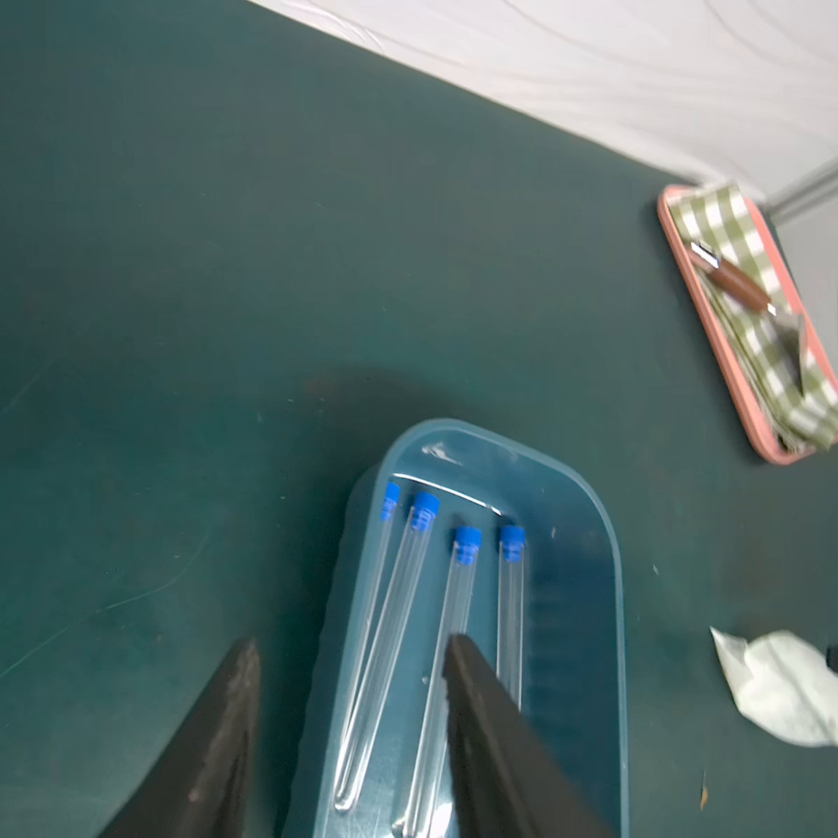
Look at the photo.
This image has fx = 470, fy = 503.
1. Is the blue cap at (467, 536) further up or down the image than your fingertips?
The blue cap at (467, 536) is further up in the image.
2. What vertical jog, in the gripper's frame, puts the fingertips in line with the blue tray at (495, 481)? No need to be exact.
The gripper should go 9 cm down.
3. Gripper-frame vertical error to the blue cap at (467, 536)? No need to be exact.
It's 12 cm down.
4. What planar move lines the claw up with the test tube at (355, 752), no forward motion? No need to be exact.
Approximately 0 cm right and 17 cm down.
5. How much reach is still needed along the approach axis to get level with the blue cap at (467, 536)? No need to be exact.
17 cm.
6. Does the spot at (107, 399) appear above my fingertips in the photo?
Yes.
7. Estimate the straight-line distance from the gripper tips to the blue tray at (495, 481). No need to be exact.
Roughly 23 cm.
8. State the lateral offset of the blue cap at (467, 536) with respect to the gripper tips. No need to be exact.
I'd say 7 cm right.
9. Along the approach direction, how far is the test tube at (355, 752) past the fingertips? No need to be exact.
Roughly 8 cm.
